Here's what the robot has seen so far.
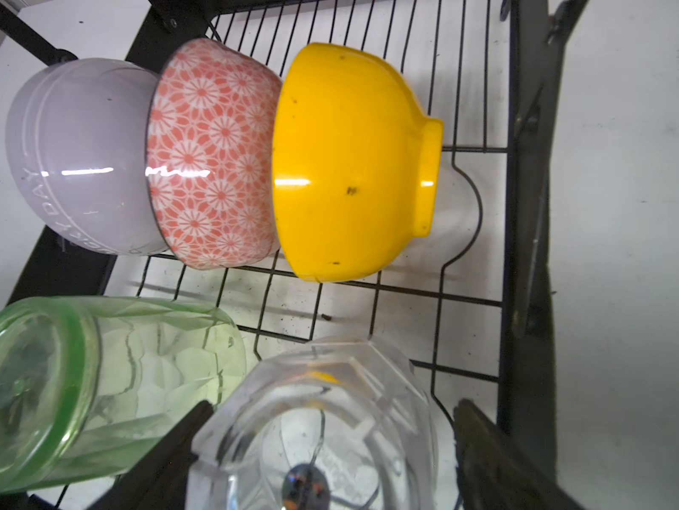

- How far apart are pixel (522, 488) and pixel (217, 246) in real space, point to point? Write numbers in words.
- Five inches.
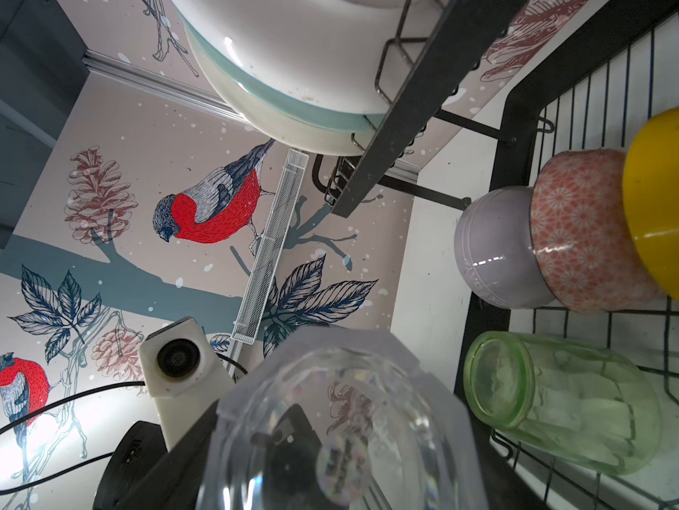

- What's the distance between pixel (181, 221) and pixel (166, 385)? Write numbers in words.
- Twenty-seven inches.
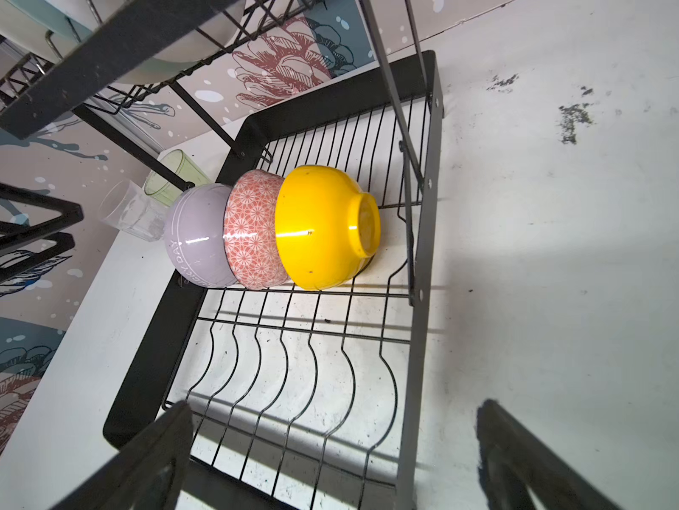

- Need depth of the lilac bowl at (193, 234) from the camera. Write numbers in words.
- Eleven inches.
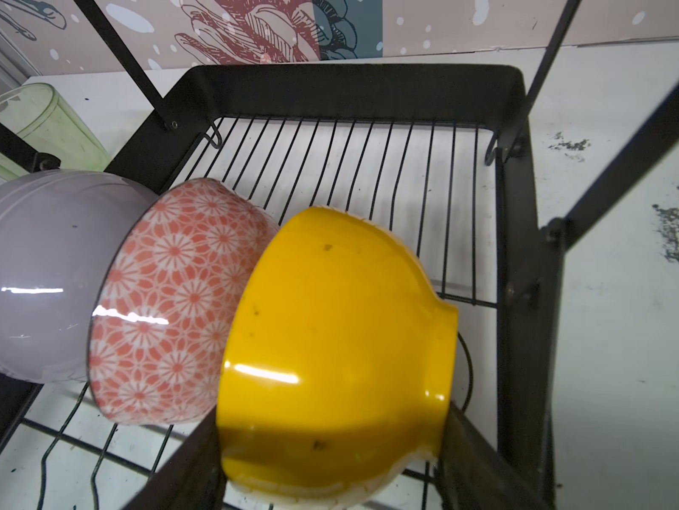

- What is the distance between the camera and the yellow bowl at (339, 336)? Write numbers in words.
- Three inches.
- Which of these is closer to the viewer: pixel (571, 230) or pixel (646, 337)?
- Pixel (571, 230).
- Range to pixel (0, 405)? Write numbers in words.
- Six inches.
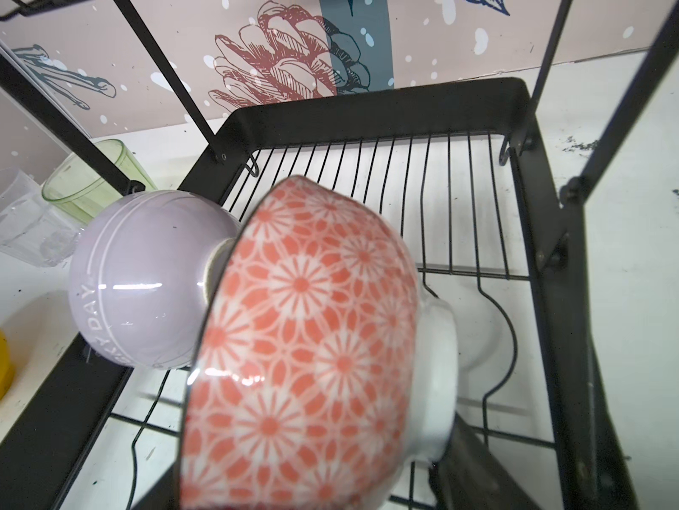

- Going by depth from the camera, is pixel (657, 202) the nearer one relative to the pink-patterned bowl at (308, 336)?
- No.
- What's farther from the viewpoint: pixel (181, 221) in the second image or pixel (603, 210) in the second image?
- Pixel (181, 221) in the second image.
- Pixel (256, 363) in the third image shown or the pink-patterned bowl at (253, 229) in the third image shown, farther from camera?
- Pixel (256, 363) in the third image shown.
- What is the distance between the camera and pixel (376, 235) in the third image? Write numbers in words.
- Ten inches.
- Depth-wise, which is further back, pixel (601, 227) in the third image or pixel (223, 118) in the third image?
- Pixel (223, 118) in the third image.
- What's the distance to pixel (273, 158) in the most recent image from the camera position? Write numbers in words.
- Thirteen inches.
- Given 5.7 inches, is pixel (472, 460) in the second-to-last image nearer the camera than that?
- Yes.
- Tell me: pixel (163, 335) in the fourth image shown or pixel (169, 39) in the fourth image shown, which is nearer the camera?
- Pixel (163, 335) in the fourth image shown.
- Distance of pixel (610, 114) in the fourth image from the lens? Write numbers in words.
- Ten inches.
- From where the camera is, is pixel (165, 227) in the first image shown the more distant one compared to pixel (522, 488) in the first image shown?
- Yes.
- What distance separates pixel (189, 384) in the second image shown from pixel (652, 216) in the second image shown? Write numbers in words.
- Ten inches.
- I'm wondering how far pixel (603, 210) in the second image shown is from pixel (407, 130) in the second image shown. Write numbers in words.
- Five inches.
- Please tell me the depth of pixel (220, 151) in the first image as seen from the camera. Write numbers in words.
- Five inches.
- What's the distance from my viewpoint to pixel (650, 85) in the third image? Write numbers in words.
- Ten inches.
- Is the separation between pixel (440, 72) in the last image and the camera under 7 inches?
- No.
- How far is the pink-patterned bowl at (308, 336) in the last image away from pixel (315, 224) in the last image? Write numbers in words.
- One inch.
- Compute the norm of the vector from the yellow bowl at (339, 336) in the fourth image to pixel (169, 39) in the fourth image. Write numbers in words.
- Twenty-one inches.
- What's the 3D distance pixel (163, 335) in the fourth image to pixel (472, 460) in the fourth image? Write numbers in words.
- Four inches.
